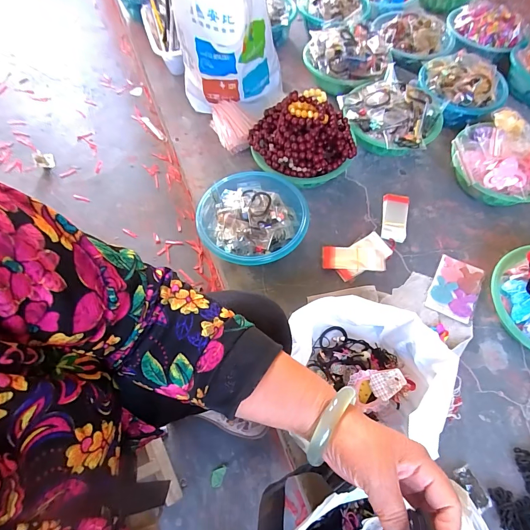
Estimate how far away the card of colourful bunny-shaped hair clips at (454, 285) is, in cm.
69.0
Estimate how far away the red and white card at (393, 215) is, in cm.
75.6
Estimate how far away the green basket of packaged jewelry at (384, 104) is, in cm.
82.1
